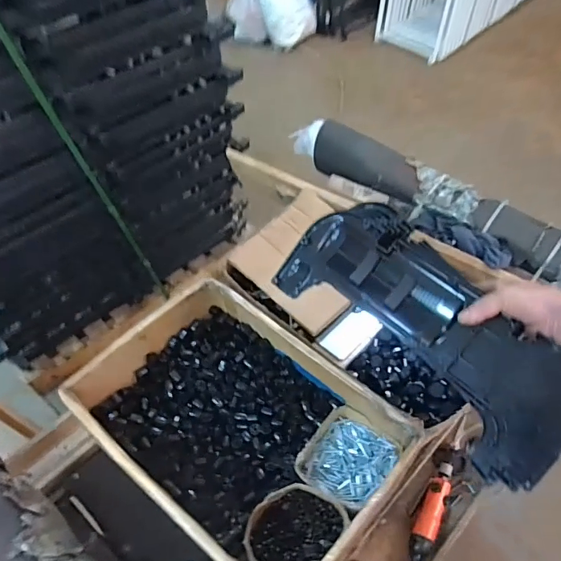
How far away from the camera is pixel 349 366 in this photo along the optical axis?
34.97 inches

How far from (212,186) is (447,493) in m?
1.46

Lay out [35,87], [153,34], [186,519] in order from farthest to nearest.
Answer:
[153,34], [35,87], [186,519]

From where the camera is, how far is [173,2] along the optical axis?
1.43 m

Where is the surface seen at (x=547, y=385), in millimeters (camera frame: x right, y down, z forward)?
(340, 133, 527)

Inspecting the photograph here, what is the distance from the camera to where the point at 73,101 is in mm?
1254

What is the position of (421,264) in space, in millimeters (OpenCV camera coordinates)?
(213, -21, 662)

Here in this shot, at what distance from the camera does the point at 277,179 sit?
1.11 m

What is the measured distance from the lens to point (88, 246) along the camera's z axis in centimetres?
166.9

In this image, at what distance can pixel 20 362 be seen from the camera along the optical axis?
1615 millimetres

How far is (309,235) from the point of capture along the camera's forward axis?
2.453 ft

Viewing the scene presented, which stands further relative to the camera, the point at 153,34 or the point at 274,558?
the point at 153,34

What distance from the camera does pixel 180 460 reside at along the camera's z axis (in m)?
0.80

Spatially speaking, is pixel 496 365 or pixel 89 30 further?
pixel 89 30

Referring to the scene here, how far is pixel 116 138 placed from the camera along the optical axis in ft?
4.67

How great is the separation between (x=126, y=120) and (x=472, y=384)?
1.26m

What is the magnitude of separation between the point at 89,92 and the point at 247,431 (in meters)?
0.98

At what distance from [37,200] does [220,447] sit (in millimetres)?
911

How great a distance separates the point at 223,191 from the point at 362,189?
877 mm

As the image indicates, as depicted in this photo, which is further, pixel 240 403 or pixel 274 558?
pixel 240 403

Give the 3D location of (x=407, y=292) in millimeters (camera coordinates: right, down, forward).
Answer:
(191, 22, 653)

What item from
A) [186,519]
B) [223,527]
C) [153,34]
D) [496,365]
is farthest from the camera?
[153,34]

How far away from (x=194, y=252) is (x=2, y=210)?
0.76 m
